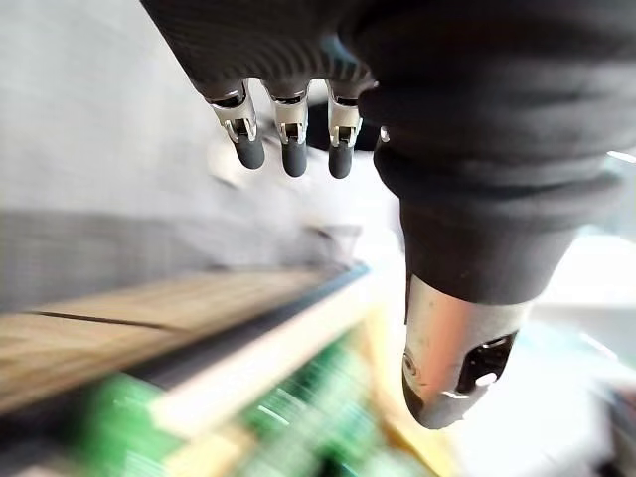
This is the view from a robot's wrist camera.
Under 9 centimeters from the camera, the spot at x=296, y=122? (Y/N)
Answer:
N
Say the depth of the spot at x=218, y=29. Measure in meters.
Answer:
That's 0.065 meters.
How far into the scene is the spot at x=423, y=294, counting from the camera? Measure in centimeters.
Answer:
The camera is 7.9 centimeters from the spot at x=423, y=294.
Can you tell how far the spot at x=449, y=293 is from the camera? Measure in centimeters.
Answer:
It's roughly 7.3 centimeters from the lens.
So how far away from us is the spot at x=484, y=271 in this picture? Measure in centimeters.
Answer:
Looks like 6.5 centimeters.
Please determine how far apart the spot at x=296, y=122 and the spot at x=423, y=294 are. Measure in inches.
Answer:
Looks like 4.8 inches.
